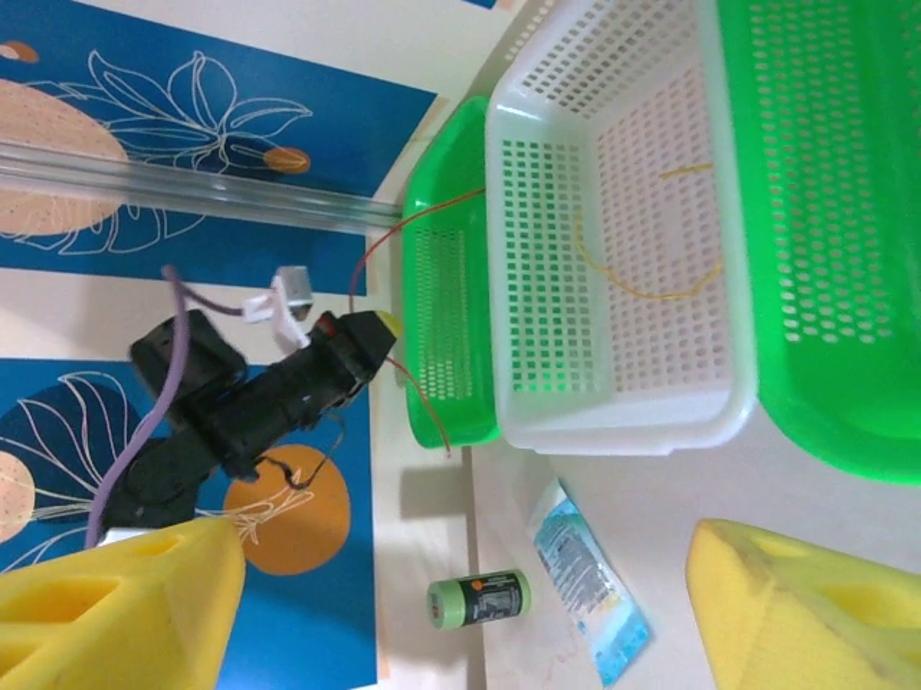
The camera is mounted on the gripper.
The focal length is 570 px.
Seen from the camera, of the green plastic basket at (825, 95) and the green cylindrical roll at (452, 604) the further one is the green cylindrical roll.
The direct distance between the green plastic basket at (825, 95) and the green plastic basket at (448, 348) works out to twenty-one inches.
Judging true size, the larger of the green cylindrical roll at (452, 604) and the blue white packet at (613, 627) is the blue white packet.
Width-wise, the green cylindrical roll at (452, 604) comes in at two inches.
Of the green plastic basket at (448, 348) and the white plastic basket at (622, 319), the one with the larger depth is the green plastic basket.
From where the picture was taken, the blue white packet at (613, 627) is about twenty inches away.
